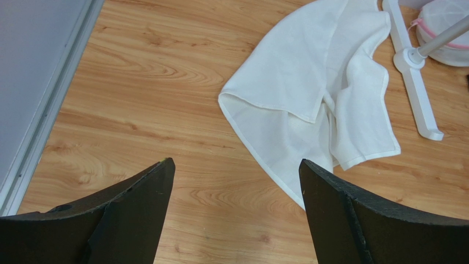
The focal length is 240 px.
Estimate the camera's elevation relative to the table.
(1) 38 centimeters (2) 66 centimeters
(1) 38 centimeters

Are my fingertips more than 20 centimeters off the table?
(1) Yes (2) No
(1) Yes

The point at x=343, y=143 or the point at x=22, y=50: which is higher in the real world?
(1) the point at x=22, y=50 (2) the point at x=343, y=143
(1) the point at x=22, y=50

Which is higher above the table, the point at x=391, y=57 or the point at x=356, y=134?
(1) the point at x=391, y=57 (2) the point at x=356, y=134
(2) the point at x=356, y=134

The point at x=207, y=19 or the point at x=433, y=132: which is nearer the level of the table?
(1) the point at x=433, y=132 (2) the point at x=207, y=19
(2) the point at x=207, y=19

